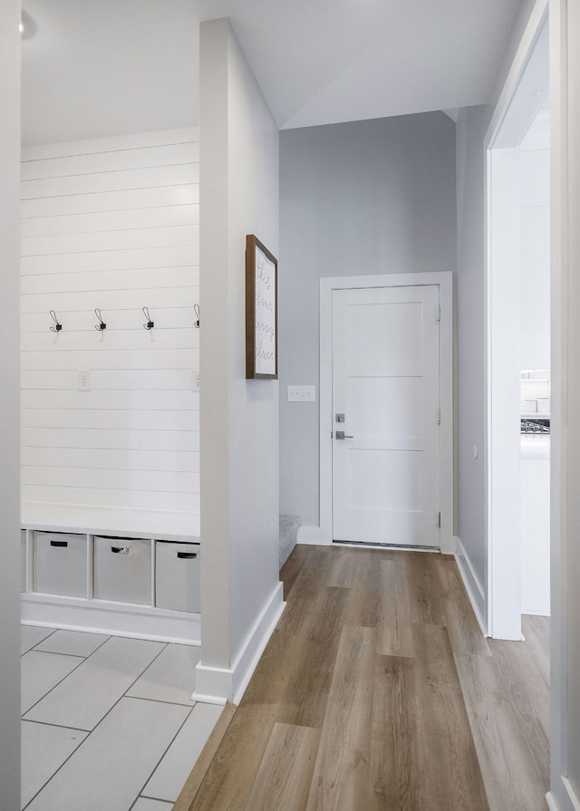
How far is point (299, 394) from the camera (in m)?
3.775
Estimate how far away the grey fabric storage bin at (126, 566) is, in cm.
239.0
